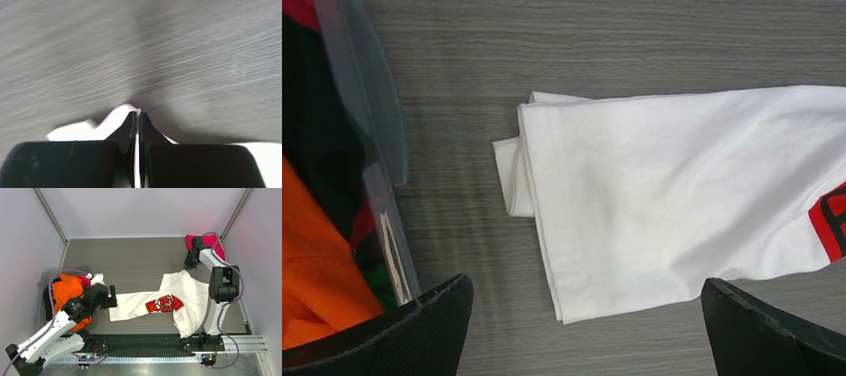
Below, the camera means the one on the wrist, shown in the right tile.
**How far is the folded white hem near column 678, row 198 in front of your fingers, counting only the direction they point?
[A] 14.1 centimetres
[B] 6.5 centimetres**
[A] 14.1 centimetres

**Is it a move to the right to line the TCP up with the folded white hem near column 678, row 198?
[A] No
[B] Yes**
[B] Yes

